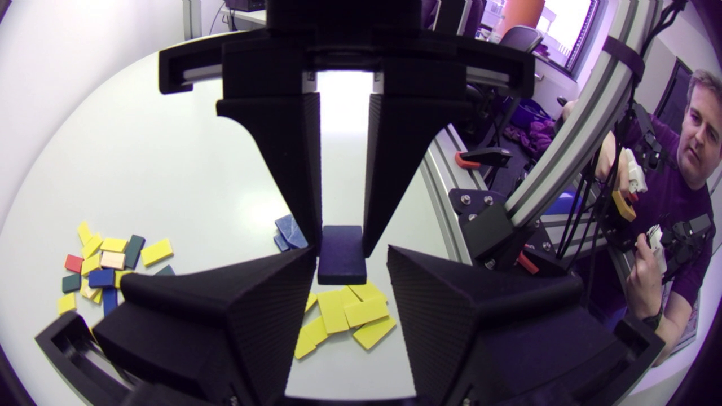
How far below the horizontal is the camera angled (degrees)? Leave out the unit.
50
